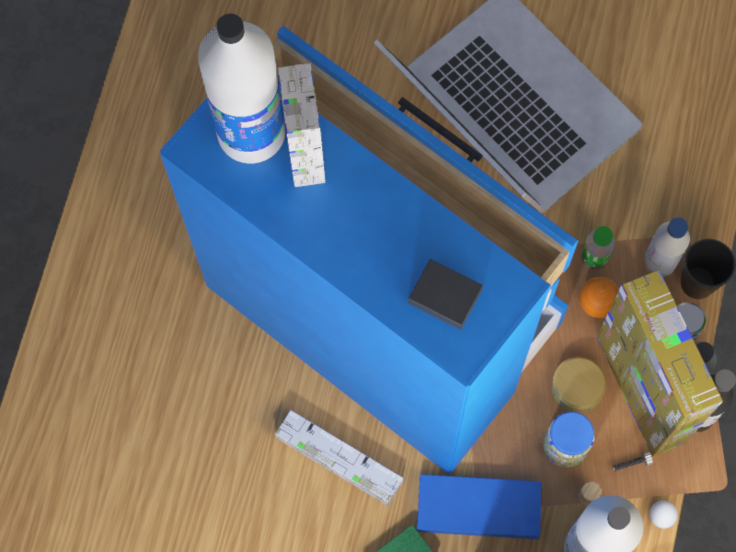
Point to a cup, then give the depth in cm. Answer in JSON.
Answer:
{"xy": [707, 268], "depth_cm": 268.3}

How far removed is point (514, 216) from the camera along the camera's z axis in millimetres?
2127

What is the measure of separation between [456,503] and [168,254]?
0.624 m

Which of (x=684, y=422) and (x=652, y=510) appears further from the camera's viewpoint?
(x=652, y=510)

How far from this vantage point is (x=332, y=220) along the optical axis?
6.882 ft

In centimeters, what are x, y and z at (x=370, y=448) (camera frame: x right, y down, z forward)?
(0.4, 27.3, 261.2)

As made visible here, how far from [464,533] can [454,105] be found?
717 millimetres

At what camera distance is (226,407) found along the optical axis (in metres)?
2.634

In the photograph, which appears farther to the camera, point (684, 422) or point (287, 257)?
point (684, 422)

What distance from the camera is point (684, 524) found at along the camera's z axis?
3.400 m

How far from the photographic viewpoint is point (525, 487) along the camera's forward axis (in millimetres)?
2561

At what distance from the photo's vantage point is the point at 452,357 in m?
2.043

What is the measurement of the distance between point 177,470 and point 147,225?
41.2 cm

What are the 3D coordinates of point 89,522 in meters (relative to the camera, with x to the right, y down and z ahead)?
(-0.435, 0.384, 2.581)

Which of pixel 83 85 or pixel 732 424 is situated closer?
pixel 732 424

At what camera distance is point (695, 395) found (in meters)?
2.331

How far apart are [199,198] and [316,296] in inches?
7.95

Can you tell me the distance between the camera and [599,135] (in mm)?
2752
